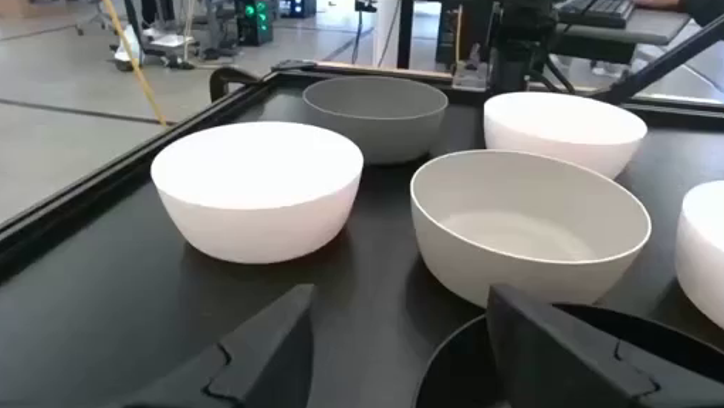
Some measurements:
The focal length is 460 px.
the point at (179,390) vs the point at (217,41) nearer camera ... The point at (179,390)
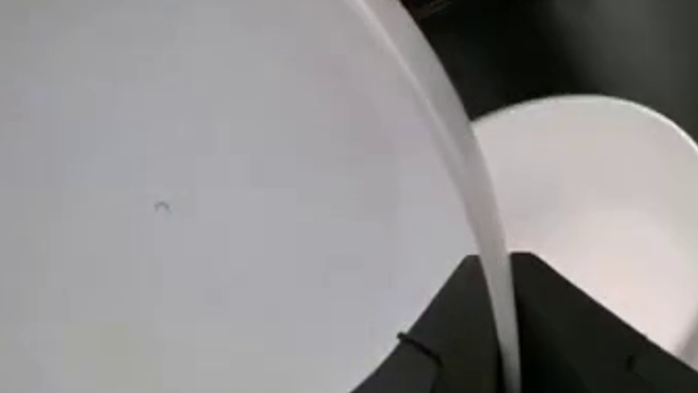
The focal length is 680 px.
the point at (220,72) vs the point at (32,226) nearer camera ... The point at (220,72)
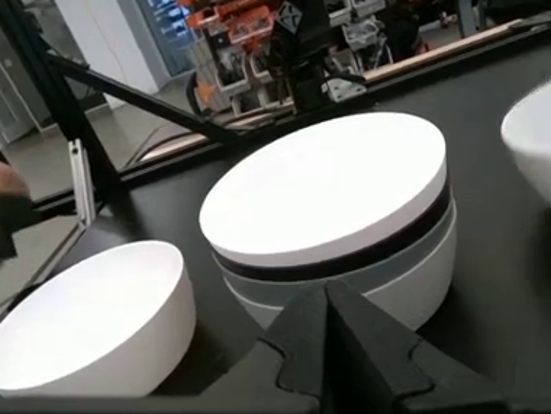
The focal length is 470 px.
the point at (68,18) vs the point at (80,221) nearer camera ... The point at (80,221)
